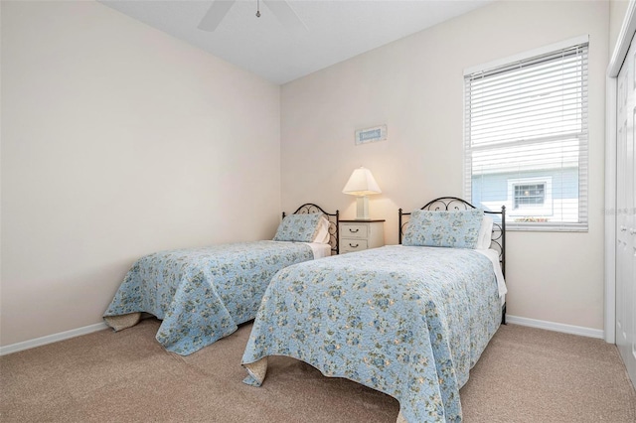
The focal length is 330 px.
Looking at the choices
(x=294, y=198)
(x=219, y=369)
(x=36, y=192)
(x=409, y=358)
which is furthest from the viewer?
(x=294, y=198)

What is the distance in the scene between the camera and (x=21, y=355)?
2.33 m

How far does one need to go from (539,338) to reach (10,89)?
4.36 meters

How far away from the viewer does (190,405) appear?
1.68 metres

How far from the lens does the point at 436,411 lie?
1.25 metres

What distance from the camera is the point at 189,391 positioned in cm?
182

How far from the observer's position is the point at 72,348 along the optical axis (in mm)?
2455

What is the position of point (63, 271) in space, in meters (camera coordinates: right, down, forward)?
(-2.06, 0.49, 2.65)

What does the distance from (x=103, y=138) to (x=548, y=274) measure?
3.96 meters

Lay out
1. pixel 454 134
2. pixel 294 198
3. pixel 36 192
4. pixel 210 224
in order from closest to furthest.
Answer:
pixel 36 192 → pixel 454 134 → pixel 210 224 → pixel 294 198

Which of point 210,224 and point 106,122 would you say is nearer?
point 106,122

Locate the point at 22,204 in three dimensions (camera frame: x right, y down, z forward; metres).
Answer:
(-2.21, -0.06, 2.45)

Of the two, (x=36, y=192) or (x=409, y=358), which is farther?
(x=36, y=192)

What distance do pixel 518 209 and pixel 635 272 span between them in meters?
1.16

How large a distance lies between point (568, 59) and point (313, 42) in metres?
2.32

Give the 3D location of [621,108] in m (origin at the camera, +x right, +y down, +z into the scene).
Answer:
(2.01, -0.68, 2.17)

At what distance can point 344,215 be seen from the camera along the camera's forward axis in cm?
398

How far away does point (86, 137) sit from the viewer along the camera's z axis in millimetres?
2793

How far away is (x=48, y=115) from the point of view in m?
2.59

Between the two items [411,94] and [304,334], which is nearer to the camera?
[304,334]

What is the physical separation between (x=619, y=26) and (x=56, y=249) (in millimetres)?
4239

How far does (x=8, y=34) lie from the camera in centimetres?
240

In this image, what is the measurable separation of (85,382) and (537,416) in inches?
95.6
